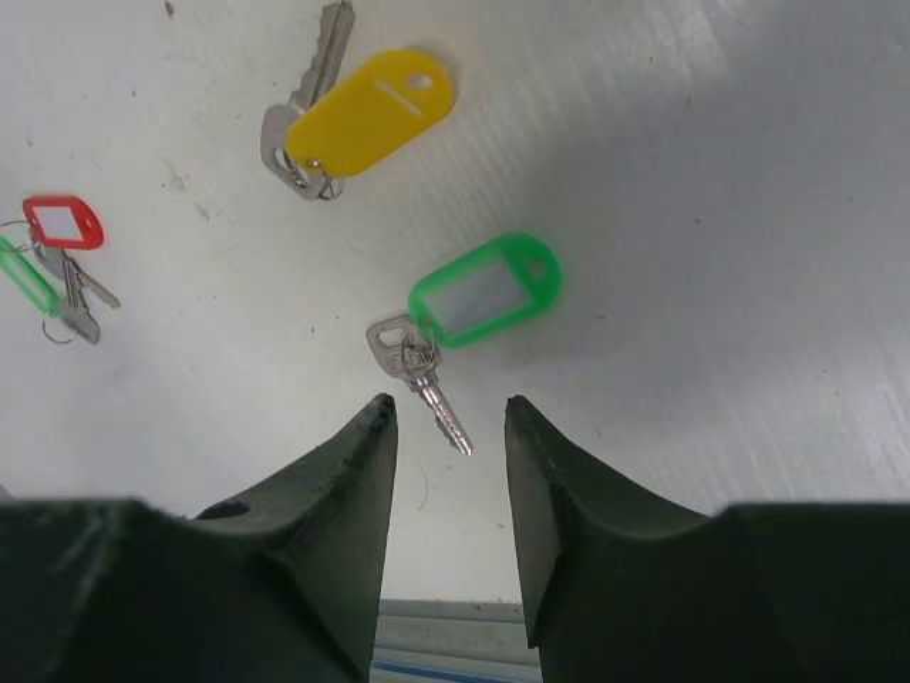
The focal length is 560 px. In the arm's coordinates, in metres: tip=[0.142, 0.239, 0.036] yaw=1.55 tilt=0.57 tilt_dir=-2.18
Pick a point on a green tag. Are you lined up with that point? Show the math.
Green tag: pixel (504, 283)
Spot straight below the gripper: (485, 371)
Error right in the picture ≈ 0.005 m
Error up in the picture ≈ 0.031 m
Picture right, in the arm's axes = (cos(yaw), sin(yaw)) = (cos(1.55), sin(1.55)) = (0.021, 1.000)
Picture up, in the arm's axes = (-sin(yaw), cos(yaw)) = (-1.000, 0.021)
Move = error right × picture right + error up × picture up = 0.005 × (0.021, 1.000) + 0.031 × (-1.000, 0.021) = (-0.031, 0.006) m
Target = tip + move = (0.142, 0.239) + (-0.031, 0.006) = (0.111, 0.245) m
Length of the move = √((-0.031)² + 0.006²) = 0.032 m
Lined up (within 0.02 m)? 0.032 ≥ 0.02, so no
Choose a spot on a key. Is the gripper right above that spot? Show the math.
Key: pixel (408, 359)
Spot straight below the gripper: (485, 371)
Error right in the picture ≈ -0.027 m
Error up in the picture ≈ -0.005 m, after correcting for the viewing angle (in raw pixels, the point is above the landing spot)
Picture right, in the arm's axes = (cos(yaw), sin(yaw)) = (cos(1.55), sin(1.55)) = (0.021, 1.000)
Picture up, in the arm's axes = (-sin(yaw), cos(yaw)) = (-1.000, 0.021)
Move = error right × picture right + error up × picture up = -0.027 × (0.021, 1.000) + (-0.005) × (-1.000, 0.021) = (0.004, -0.027) m
Target = tip + move = (0.142, 0.239) + (0.004, -0.027) = (0.146, 0.212) m
Length of the move = √(0.004² + (-0.027)²) = 0.027 m
Lined up (within 0.02 m)? 0.027 ≥ 0.02, so no
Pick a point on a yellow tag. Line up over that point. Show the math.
Yellow tag: pixel (400, 93)
Spot straight below the gripper: (485, 371)
Error right in the picture ≈ -0.019 m
Error up in the picture ≈ 0.077 m
Picture right, in the arm's axes = (cos(yaw), sin(yaw)) = (cos(1.55), sin(1.55)) = (0.021, 1.000)
Picture up, in the arm's axes = (-sin(yaw), cos(yaw)) = (-1.000, 0.021)
Move = error right × picture right + error up × picture up = -0.019 × (0.021, 1.000) + 0.077 × (-1.000, 0.021) = (-0.077, -0.017) m
Target = tip + move = (0.142, 0.239) + (-0.077, -0.017) = (0.065, 0.222) m
Length of the move = √((-0.077)² + (-0.017)²) = 0.079 m
Lined up already (within 0.02 m)? 0.079 ≥ 0.02, so no
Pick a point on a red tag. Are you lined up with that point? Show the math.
Red tag: pixel (64, 224)
Spot straight below the gripper: (485, 371)
Error right in the picture ≈ -0.193 m
Error up in the picture ≈ 0.013 m
Picture right, in the arm's axes = (cos(yaw), sin(yaw)) = (cos(1.55), sin(1.55)) = (0.021, 1.000)
Picture up, in the arm's axes = (-sin(yaw), cos(yaw)) = (-1.000, 0.021)
Move = error right × picture right + error up × picture up = -0.193 × (0.021, 1.000) + 0.013 × (-1.000, 0.021) = (-0.017, -0.193) m
Target = tip + move = (0.142, 0.239) + (-0.017, -0.193) = (0.125, 0.046) m
Length of the move = √((-0.017)² + (-0.193)²) = 0.194 m
Lined up (within 0.02 m)? 0.194 ≥ 0.02, so no
